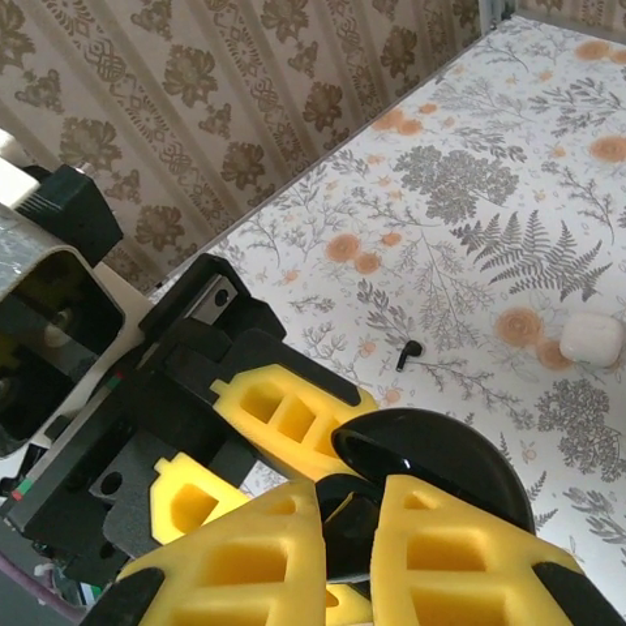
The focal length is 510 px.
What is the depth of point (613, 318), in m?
0.419
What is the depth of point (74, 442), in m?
0.145
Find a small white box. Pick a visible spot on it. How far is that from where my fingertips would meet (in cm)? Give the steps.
Where the fingertips would meet: pixel (346, 506), depth ≈ 9.3 cm
Small white box: pixel (592, 335), depth ≈ 41.4 cm
Ahead = object depth − fingertip depth = 41.4 − 9.3 = 32.1 cm
Right of the fingertips ≈ 20.5 cm
Down from the fingertips ≈ -1.7 cm
Distance = √(ahead² + right² + down²) = √(32.1² + 20.5² + (-1.7)²) = 38.1 cm
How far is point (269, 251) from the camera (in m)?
0.616
